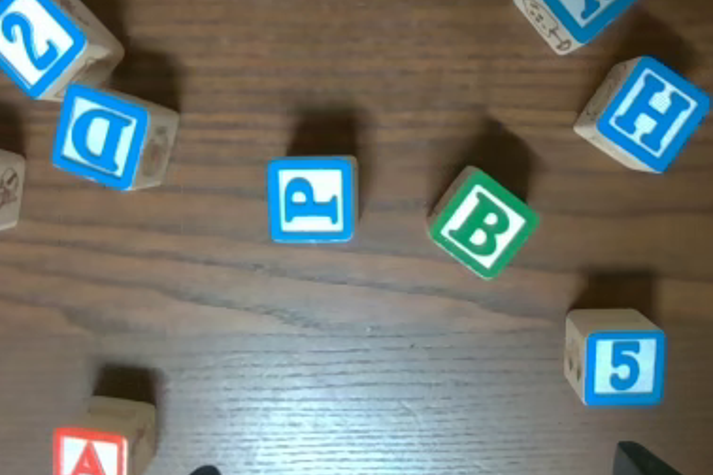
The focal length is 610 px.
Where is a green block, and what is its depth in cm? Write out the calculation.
Position in the image: (485, 221)
Endpoints: (446, 197), (516, 251)
Apparent size = sqrt((516 - 446)^2 + (251 - 197)^2) = 88 px
Real size ≈ 3.2 cm
Distance = focal length * real size / apparent size = 610 * 3.2 / 88 = 22.2 cm
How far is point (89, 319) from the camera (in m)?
0.261
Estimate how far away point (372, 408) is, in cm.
27.0
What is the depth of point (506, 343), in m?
0.263
